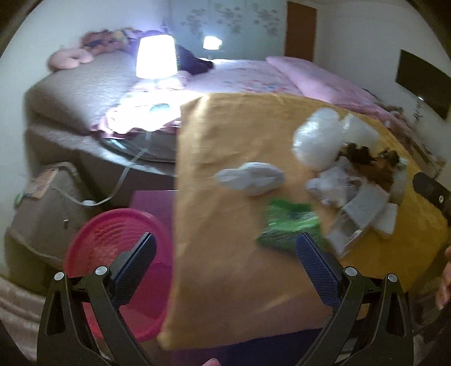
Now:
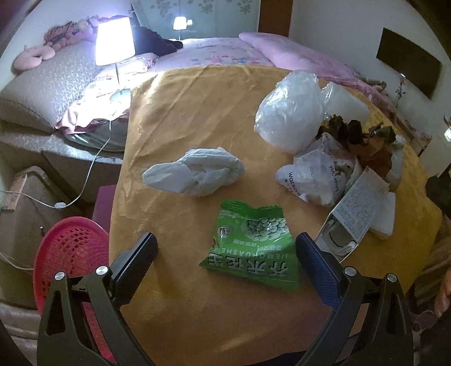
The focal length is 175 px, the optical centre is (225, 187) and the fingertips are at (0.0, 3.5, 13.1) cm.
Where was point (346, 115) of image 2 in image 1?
[359, 142]
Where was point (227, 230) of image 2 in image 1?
[275, 217]
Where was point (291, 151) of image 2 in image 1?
[317, 169]
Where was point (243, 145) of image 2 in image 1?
[283, 163]
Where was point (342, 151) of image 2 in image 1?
[354, 170]
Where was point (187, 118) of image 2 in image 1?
[238, 138]
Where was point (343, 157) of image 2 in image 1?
[355, 175]
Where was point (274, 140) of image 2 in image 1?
[306, 161]
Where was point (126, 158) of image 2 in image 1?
[188, 163]
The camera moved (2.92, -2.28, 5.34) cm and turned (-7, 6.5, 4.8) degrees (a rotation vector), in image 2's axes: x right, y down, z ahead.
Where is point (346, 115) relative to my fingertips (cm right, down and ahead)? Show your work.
Same point in image 1: (359, 142)
Lens distortion: too large to triangulate
Depth ≈ 19.2 cm
Right of the camera ≈ 17.7 cm
Down from the camera ≈ -10.5 cm
From the fingertips = (right, down, depth) - fingertips = (17.7, -10.5, 19.2) - (0.0, 3.5, 13.1) = (17.7, -14.0, 6.1) cm
Is that point where the fingertips would close? no
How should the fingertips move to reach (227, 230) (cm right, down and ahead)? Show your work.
Same point in image 1: (275, 217)
Lens distortion: small
Without the rotation = (275, 217) rotated by (7, -6.5, -4.8) degrees = (255, 192)
Shift in y = 192 - 230 = -38 px
Pixels from centre = 192 - 187 = 5 px
Depth = (focal length × move down - pixels from centre × move ahead) / shift = (175 × (-2.28) - 5 × 5.34) / (-38) = (-399 - 26.7) / (-38) = -425.7 / (-38) = 11.2 cm
Right of the camera = (x - centre x) × depth / focal length = (227 - 225) × 11.2 / 175 = 0.1 cm
Down from the camera = (y - centre y) × depth / focal length = (230 - 187) × 11.2 / 175 = 2.8 cm
From the fingertips = (right, down, depth) - fingertips = (0.1, 2.8, 11.2) - (0.0, 3.5, 13.1) = (0.1, -0.7, -1.9) cm
Is that point where the fingertips would close? maybe
